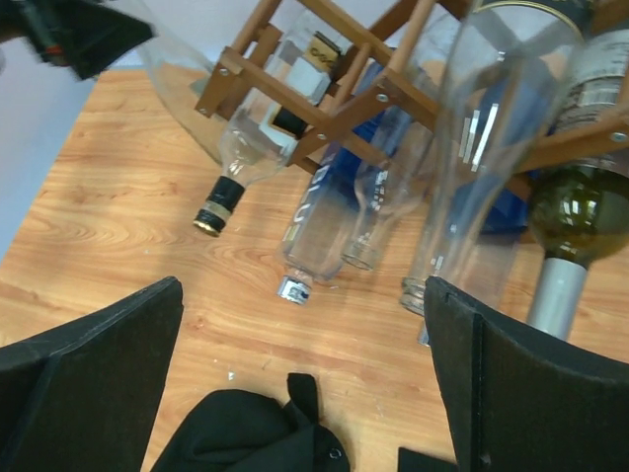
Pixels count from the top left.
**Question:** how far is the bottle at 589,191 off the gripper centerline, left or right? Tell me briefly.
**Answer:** 190 millimetres right, more or less.

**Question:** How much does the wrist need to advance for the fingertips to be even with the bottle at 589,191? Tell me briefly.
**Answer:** Looks like 127 millimetres.

